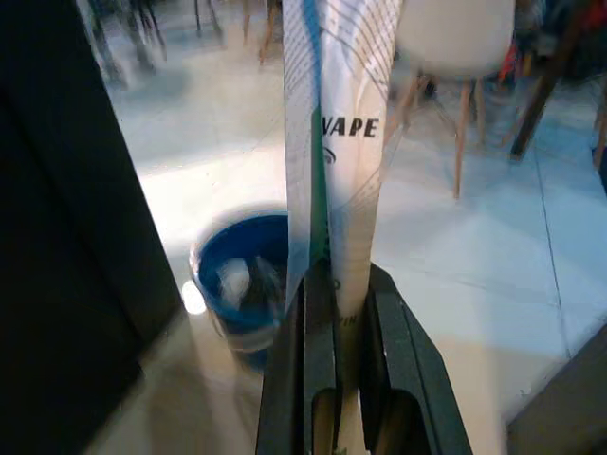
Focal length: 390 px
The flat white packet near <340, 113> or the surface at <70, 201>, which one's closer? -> The flat white packet near <340, 113> is closer to the camera.
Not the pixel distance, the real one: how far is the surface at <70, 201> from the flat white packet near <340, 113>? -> It's about 58.3 cm.
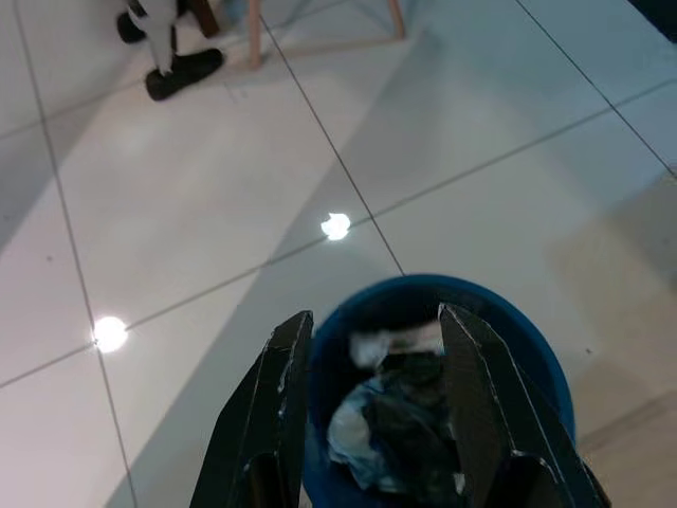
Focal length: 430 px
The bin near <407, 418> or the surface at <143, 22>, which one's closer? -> The bin near <407, 418> is closer to the camera.
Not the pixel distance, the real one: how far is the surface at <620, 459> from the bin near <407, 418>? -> It's about 36.6 cm.
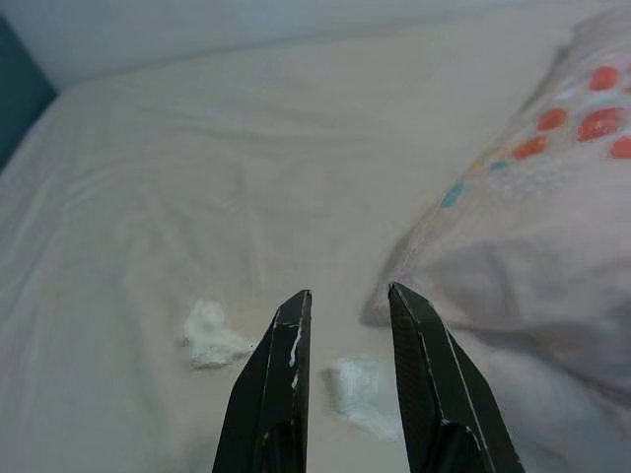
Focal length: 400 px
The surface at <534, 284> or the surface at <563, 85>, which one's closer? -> The surface at <534, 284> is closer to the camera.
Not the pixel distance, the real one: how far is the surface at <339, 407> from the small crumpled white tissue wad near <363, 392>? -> It's about 2.3 cm.
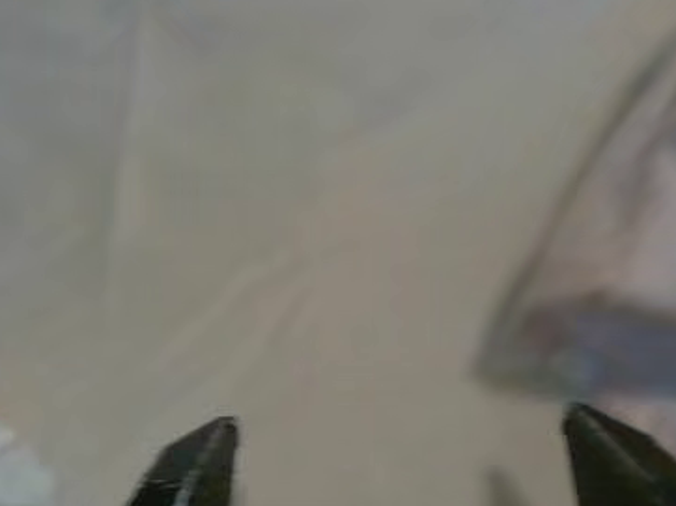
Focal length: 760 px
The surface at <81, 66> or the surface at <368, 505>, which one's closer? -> The surface at <368, 505> is closer to the camera.
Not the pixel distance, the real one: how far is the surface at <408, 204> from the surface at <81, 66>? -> It's about 16.7 cm.
